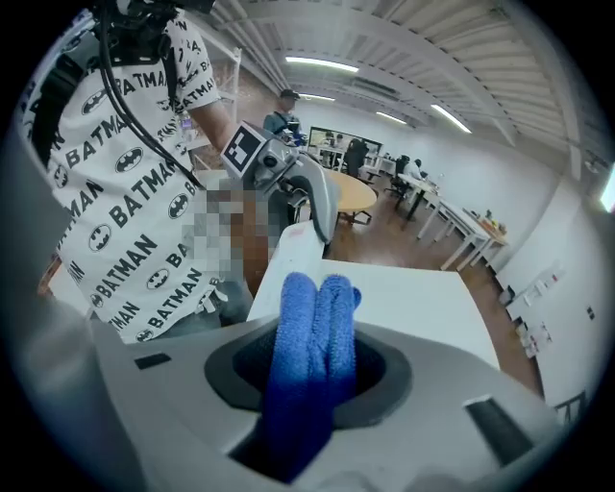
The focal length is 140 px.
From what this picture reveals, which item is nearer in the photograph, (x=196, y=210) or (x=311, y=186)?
(x=311, y=186)

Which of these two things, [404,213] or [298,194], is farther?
[404,213]

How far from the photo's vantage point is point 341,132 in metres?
4.62

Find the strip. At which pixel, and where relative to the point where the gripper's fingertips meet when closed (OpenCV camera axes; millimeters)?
(297, 332), offset (1, -9, -41)

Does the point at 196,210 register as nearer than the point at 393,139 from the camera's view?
Yes

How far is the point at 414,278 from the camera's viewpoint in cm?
48.3

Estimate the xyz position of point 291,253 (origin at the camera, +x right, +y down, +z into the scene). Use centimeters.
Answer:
(-2.0, 1.1, 16.5)

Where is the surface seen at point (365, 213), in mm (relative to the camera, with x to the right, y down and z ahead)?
(962, -509, 2345)

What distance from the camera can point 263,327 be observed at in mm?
74

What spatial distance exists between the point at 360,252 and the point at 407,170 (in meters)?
2.90

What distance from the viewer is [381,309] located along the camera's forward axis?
37.4cm

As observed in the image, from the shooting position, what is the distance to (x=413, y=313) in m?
0.37

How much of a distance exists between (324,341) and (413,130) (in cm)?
661.4

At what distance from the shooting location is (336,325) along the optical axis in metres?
0.07

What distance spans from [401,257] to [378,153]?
4989mm

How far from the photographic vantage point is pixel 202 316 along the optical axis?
9.43 inches

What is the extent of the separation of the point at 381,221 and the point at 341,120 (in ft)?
14.97

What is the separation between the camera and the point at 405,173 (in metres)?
3.06
